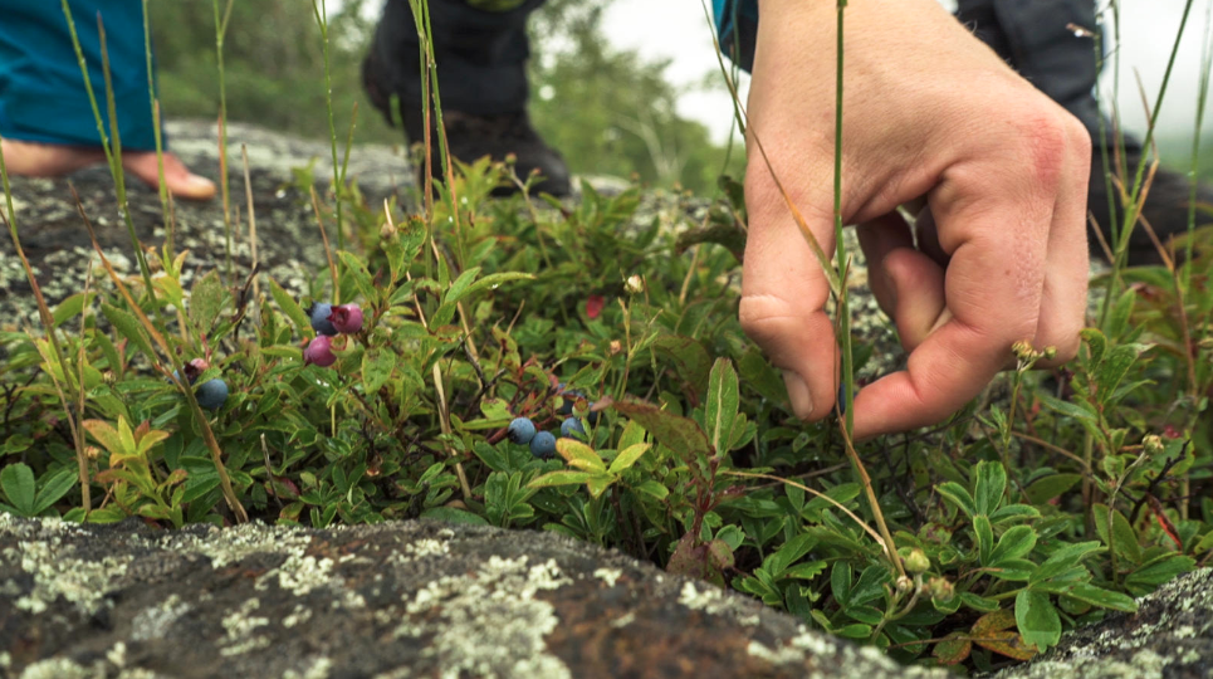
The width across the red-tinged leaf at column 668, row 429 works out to 10 millimeters.
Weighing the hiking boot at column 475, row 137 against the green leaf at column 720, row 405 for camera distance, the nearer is the green leaf.
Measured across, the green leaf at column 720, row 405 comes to 11 millimeters.
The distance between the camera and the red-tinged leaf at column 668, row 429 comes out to 301 millimeters.
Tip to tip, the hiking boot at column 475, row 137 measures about 225 millimeters.
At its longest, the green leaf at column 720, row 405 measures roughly 32 millimeters.
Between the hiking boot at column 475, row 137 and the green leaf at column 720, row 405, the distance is 688 millimeters.
